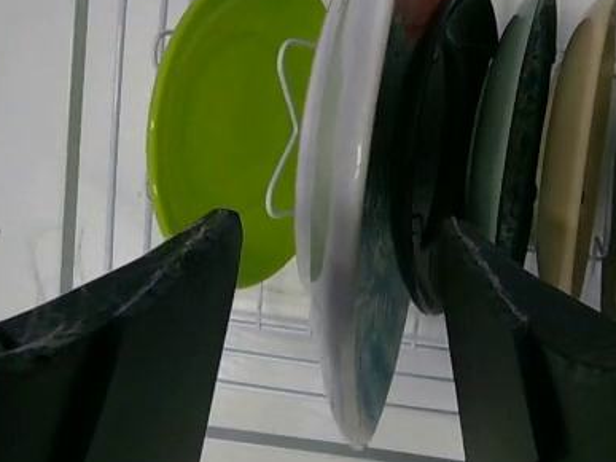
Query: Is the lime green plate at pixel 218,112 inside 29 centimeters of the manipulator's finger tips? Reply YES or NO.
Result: YES.
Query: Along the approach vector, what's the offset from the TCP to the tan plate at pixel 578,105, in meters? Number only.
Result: 0.074
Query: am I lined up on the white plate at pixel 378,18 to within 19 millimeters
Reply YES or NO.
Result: NO.
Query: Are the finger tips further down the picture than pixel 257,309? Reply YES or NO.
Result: NO.
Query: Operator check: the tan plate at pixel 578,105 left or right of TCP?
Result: right
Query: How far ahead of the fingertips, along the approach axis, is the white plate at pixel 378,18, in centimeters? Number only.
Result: 3.8
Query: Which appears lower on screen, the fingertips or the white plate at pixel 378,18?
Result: The fingertips.
